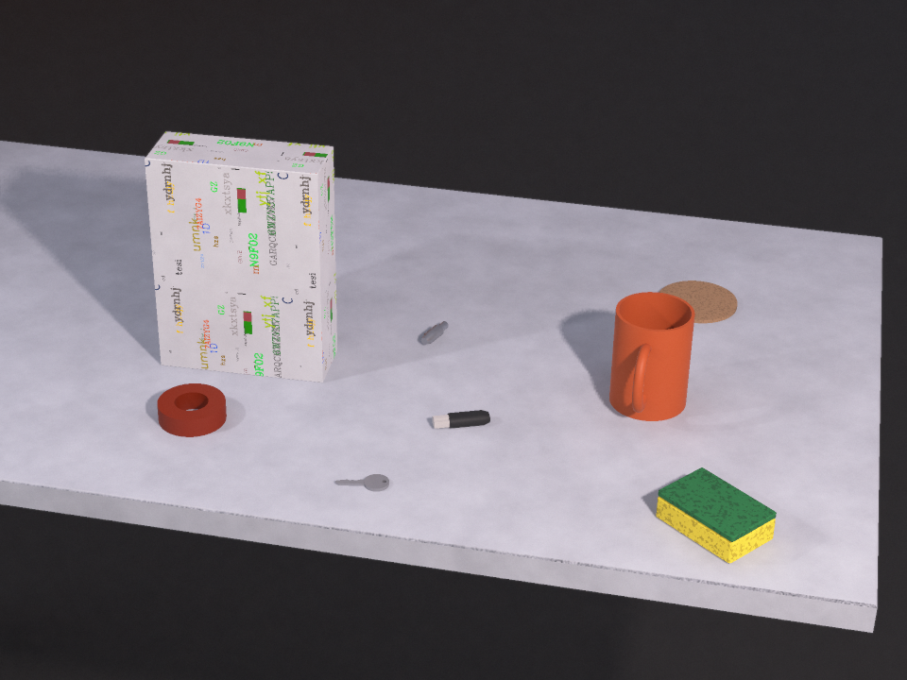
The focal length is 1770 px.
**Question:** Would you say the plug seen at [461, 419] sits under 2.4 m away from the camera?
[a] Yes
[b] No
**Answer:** a

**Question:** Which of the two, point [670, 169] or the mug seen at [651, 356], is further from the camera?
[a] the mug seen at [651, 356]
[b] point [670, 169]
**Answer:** b

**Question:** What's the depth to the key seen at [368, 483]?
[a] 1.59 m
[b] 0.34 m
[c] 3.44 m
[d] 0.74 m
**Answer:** a

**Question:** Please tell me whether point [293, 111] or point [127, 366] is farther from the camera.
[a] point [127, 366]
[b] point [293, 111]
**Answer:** b

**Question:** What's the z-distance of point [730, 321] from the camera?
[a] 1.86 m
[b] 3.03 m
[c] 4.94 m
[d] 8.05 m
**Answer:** a

